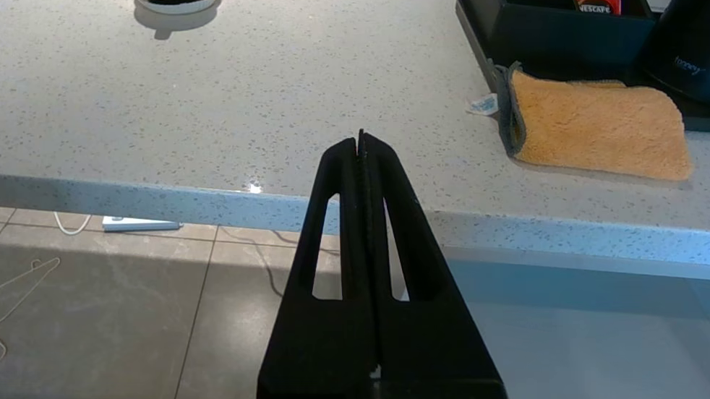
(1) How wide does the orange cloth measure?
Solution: Something like 5.5 inches.
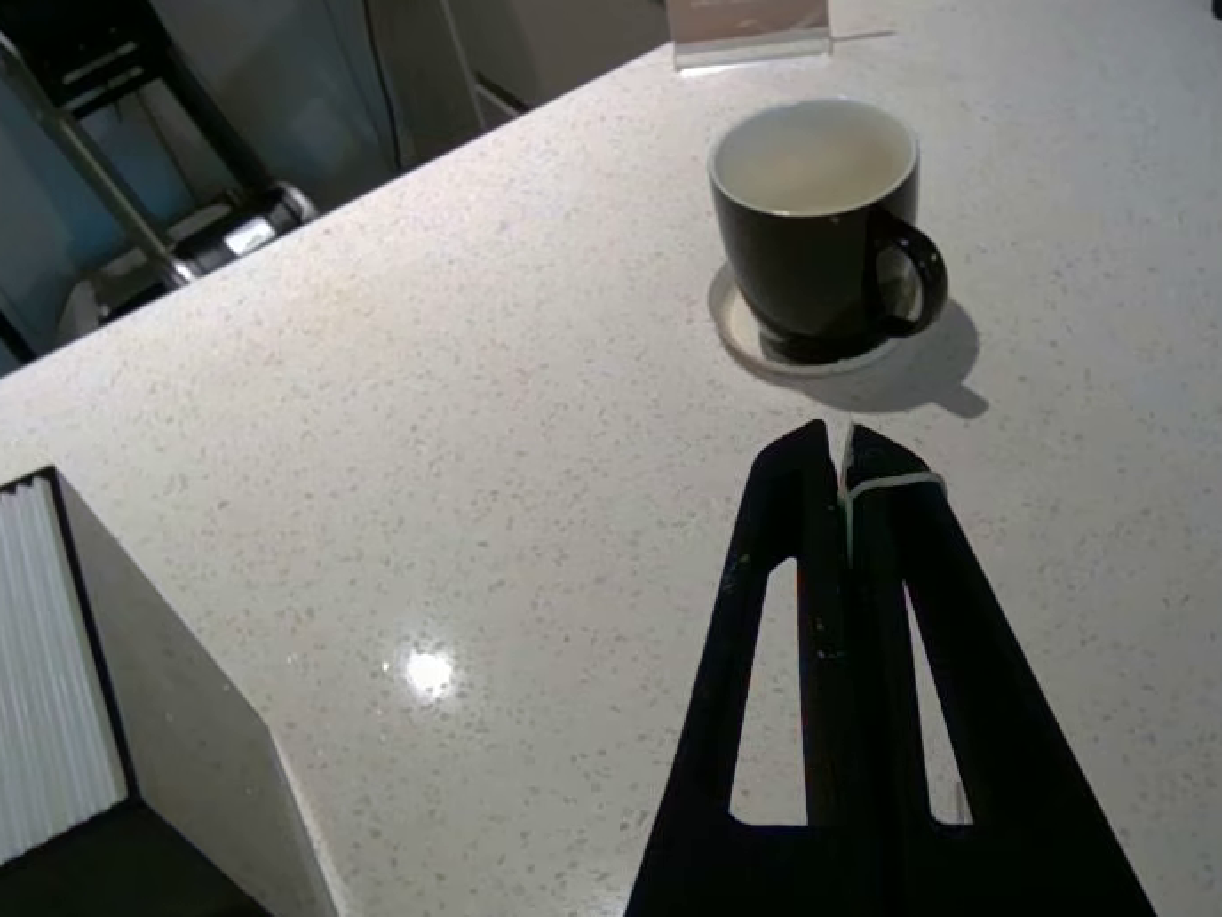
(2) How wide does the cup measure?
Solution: Something like 3.2 inches.
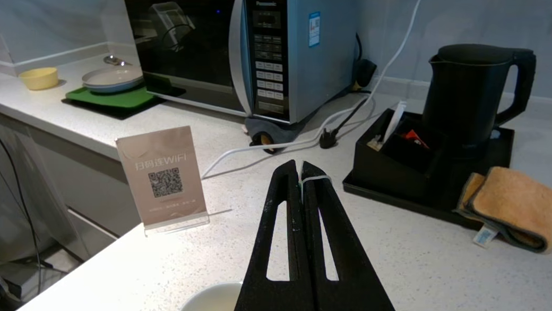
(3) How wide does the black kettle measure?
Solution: Something like 7.5 inches.
